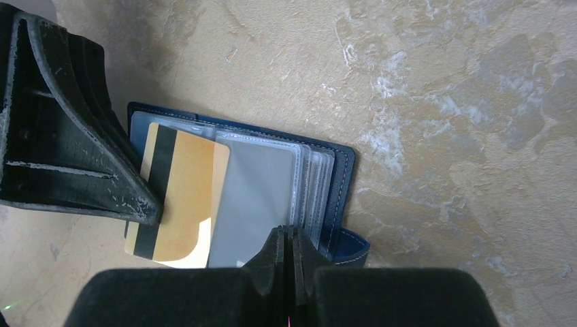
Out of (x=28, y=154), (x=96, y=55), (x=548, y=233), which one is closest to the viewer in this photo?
(x=548, y=233)

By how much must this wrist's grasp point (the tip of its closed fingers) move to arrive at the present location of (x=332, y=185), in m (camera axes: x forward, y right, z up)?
(0.005, 0.022, 0.017)

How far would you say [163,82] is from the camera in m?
0.202

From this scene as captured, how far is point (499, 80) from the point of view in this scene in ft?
0.391

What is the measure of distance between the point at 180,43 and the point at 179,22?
0.014 meters

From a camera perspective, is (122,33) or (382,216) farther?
(122,33)

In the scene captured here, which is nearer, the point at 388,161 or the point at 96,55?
the point at 388,161

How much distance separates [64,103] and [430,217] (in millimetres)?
194

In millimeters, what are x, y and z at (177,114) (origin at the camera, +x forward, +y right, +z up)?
(197, -78, 36)

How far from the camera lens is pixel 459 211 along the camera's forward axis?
13.1cm

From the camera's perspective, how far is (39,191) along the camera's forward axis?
0.547ft

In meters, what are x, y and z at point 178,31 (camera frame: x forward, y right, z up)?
(0.191, -0.075, 0.089)

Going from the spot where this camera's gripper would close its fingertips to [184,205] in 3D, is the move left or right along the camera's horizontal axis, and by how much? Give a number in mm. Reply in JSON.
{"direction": "left", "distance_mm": 65}

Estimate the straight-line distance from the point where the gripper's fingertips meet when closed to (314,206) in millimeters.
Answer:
14

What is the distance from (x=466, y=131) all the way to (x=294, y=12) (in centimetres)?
10.3

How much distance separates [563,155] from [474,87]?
42mm

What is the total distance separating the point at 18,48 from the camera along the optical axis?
0.479 ft

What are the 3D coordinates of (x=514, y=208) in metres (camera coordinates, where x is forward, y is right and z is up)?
(0.122, 0.092, -0.017)

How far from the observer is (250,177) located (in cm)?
16.2

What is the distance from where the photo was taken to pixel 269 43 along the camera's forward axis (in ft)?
0.535

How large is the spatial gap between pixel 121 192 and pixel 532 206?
205 millimetres

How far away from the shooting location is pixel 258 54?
6.58 inches

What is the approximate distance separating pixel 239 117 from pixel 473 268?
14.3 centimetres

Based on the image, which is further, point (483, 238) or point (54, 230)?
point (54, 230)

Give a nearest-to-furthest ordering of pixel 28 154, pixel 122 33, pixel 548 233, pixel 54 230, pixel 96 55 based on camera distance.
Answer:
pixel 548 233 → pixel 28 154 → pixel 96 55 → pixel 122 33 → pixel 54 230

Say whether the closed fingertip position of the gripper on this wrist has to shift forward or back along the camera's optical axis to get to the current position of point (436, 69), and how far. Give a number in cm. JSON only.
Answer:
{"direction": "back", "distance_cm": 1.9}

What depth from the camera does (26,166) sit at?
0.156m
